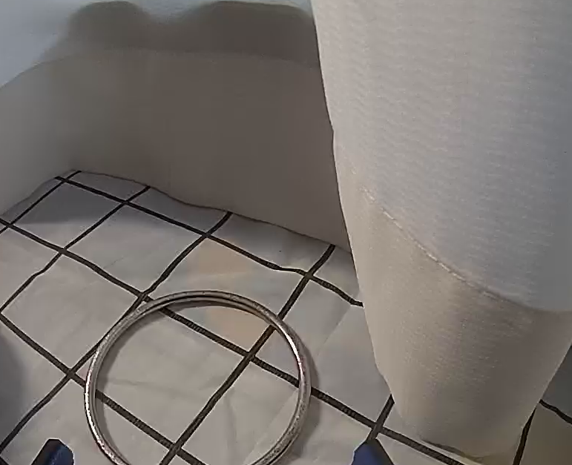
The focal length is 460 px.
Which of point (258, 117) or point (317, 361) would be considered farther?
point (258, 117)

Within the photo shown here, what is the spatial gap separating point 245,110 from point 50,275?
101 mm

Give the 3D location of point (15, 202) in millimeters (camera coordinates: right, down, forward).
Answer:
(-136, -22, 206)

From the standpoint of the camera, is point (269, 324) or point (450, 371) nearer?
point (450, 371)

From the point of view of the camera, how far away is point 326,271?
167mm

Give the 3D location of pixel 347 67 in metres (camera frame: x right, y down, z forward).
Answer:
(0.012, -0.031, 0.082)

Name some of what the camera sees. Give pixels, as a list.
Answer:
- whole bangle (199, 390)

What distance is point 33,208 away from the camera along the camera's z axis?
0.20 m

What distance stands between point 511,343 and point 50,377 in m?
0.14

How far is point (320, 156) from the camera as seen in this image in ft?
0.53

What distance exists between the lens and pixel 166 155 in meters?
0.20

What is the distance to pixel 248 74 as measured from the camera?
0.16 metres

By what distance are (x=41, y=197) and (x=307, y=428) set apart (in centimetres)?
17.2

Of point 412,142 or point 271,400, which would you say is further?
point 271,400

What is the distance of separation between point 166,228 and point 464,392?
0.432 feet

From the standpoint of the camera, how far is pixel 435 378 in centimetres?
10.1

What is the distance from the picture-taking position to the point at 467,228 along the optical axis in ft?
0.24

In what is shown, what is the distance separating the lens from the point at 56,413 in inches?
4.82
